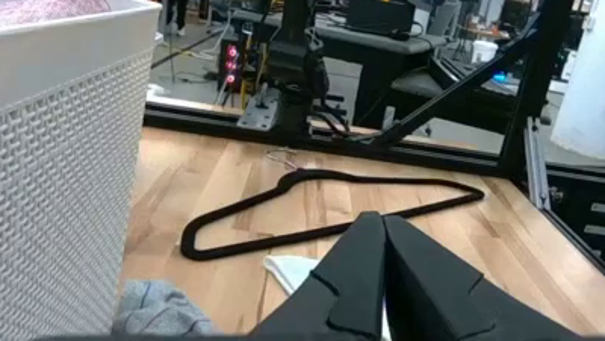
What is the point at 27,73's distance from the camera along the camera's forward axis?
163mm

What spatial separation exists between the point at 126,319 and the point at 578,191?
29.37 inches

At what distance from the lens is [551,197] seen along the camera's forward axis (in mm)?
803

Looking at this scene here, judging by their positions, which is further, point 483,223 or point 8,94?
point 483,223

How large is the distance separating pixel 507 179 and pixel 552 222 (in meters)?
0.14

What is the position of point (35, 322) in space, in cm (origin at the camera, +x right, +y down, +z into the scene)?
(-11.0, 6.2, 21.2)

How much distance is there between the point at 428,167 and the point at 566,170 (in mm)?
244

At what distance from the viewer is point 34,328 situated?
0.694 ft

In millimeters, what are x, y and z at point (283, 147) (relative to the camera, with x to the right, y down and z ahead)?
(-28, -35, 753)

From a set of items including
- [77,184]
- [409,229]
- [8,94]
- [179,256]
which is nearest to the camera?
[409,229]

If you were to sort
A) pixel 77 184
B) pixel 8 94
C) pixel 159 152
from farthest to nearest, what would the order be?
1. pixel 159 152
2. pixel 77 184
3. pixel 8 94

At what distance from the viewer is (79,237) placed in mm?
245

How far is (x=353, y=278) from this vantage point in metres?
0.07

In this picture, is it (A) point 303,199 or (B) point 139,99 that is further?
(A) point 303,199

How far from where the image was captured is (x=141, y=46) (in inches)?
10.56

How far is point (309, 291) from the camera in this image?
70 millimetres

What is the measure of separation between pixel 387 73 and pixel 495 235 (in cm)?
75.4

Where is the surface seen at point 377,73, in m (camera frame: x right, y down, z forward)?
(0.198, -0.256, 1.274)

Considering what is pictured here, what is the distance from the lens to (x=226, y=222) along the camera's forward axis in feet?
1.73

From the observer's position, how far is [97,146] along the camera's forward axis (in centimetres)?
24.3

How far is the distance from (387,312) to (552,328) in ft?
0.13

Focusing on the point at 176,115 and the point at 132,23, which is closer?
the point at 132,23

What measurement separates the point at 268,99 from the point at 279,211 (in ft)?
0.95
